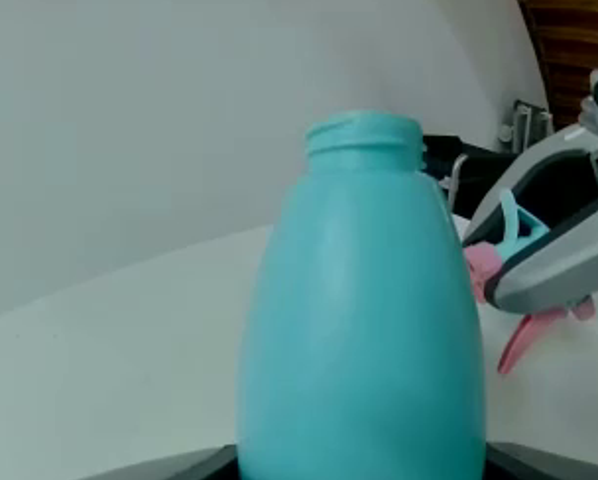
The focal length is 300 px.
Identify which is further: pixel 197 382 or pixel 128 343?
pixel 128 343

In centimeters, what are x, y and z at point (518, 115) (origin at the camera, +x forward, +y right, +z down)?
(168.8, 144.1, -94.4)

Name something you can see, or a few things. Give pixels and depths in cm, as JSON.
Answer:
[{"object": "teal spray bottle", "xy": [366, 380], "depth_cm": 4.8}]

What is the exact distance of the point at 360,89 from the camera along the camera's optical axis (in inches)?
48.69

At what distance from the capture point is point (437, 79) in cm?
142.4

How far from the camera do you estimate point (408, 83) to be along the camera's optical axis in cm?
134.0

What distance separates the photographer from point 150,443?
0.506 feet

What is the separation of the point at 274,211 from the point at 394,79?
825 mm

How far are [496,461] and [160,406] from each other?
0.678ft

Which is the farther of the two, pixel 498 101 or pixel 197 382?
pixel 498 101

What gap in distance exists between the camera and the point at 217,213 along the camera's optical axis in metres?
1.119

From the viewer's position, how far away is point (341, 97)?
1206mm

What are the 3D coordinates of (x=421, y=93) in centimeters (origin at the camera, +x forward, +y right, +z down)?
(140.5, 59.0, -77.4)

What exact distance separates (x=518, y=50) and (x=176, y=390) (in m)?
2.691

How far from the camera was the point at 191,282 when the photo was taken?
32.9 centimetres

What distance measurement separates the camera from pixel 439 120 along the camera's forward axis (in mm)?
1530

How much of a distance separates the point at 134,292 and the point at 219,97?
0.862m
